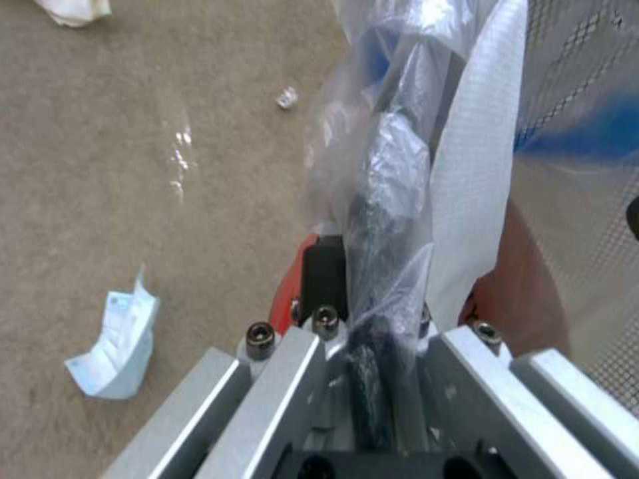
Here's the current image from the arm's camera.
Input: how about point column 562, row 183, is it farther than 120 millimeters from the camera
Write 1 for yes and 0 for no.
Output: 1
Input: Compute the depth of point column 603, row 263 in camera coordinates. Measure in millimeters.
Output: Somewhere near 182 millimeters.
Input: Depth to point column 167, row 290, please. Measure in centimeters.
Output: 43.1 centimeters or so.
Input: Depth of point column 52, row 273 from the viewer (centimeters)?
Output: Looks like 40.7 centimeters.
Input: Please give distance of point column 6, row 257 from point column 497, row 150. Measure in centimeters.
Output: About 53.6 centimeters.
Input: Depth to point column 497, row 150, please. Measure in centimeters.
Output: Depth: 11.7 centimeters.
